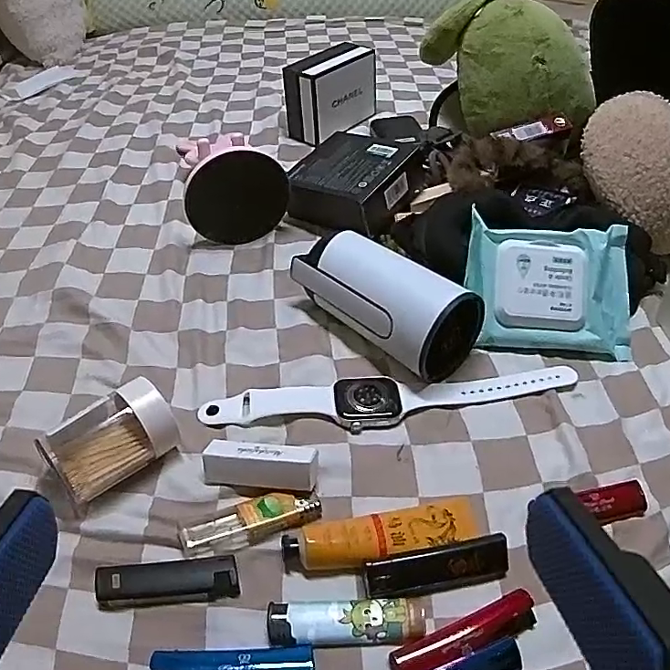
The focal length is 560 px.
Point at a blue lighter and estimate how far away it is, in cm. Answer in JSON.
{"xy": [255, 669], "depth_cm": 23.4}
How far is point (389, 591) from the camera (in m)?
0.27
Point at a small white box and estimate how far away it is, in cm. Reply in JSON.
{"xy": [229, 464], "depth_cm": 31.7}
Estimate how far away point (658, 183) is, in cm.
39.9
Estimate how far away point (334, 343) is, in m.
0.41
